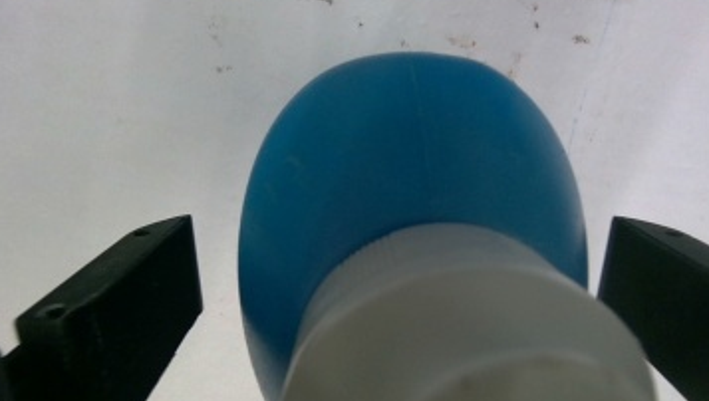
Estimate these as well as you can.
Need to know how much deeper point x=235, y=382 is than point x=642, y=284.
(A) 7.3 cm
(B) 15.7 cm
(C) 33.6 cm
B
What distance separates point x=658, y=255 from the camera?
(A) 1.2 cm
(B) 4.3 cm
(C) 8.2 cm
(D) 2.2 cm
C
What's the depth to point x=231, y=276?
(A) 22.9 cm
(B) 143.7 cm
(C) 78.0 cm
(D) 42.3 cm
A
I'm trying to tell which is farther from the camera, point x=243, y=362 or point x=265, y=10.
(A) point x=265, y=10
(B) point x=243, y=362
B
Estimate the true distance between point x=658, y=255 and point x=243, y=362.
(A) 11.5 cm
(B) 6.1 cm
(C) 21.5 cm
C
